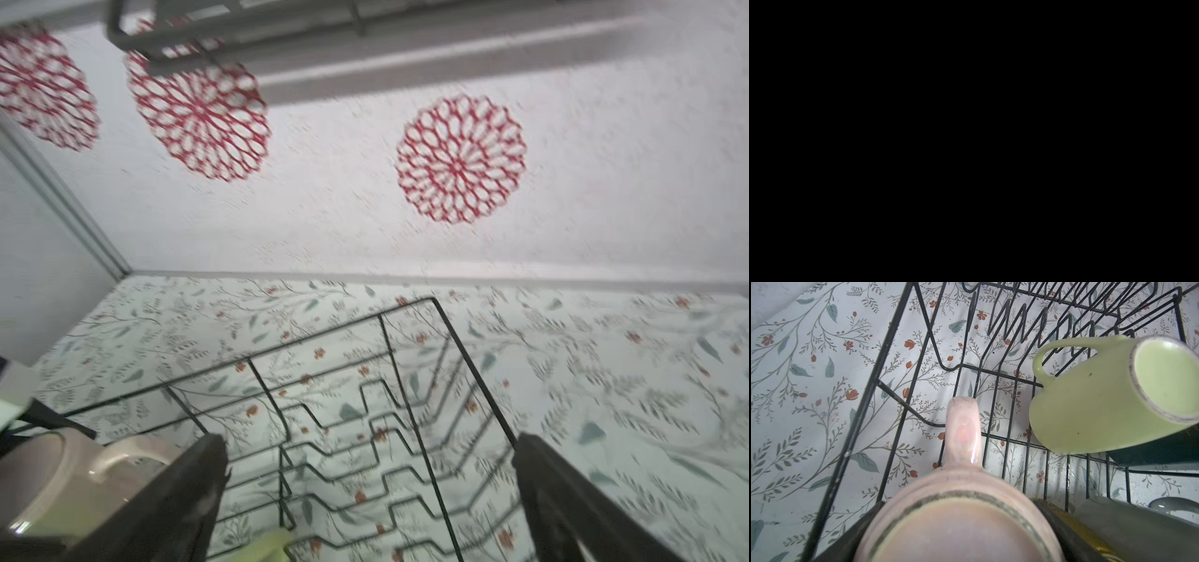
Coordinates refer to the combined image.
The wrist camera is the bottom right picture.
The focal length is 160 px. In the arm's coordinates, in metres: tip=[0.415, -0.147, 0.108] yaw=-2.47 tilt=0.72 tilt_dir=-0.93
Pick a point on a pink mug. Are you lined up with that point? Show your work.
Pink mug: at (961, 524)
Spot straight below the gripper: (960, 511)
Gap right in the image ≈ -0.001 m
Gap up in the image ≈ 0.005 m (as if seen from straight overhead; perspective puts the point's pixel below the landing spot)
Image right, in the arm's axes = (cos(yaw), sin(yaw)) = (cos(-2.47), sin(-2.47)) = (-0.783, -0.622)
Image up, in the arm's axes = (-sin(yaw), cos(yaw)) = (0.622, -0.783)
Move = gap right * image right + gap up * image up = -0.001 * (-0.783, -0.622) + 0.005 * (0.622, -0.783) = (0.004, -0.003) m
New position = tip + move = (0.415, -0.147) + (0.004, -0.003) = (0.419, -0.150) m
Distance to move = sqrt(0.004^2 + (-0.003)^2) = 0.005 m
Lined up (within 0.02 m)? 0.005 < 0.02, so yes
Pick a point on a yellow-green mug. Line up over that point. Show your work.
Yellow-green mug: at (1102, 398)
Spot straight below the gripper: (960, 511)
Gap right in the image ≈ 0.101 m
Gap up in the image ≈ 0.067 m
Image right, in the arm's axes = (cos(yaw), sin(yaw)) = (cos(-2.47), sin(-2.47)) = (-0.783, -0.622)
Image up, in the arm's axes = (-sin(yaw), cos(yaw)) = (0.622, -0.783)
Move = gap right * image right + gap up * image up = 0.101 * (-0.783, -0.622) + 0.067 * (0.622, -0.783) = (-0.037, -0.115) m
New position = tip + move = (0.415, -0.147) + (-0.037, -0.115) = (0.378, -0.262) m
Distance to move = sqrt((-0.037)^2 + (-0.115)^2) = 0.121 m
Lined up before moving (within 0.02 m)? 0.121 >= 0.02, so no
